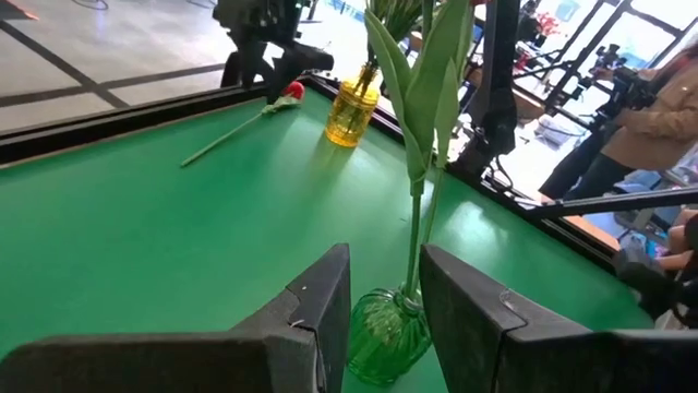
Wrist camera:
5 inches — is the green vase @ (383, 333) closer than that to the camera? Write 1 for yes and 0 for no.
0

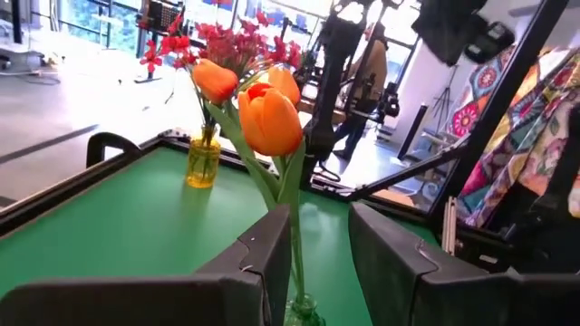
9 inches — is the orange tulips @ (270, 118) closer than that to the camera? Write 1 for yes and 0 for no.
1

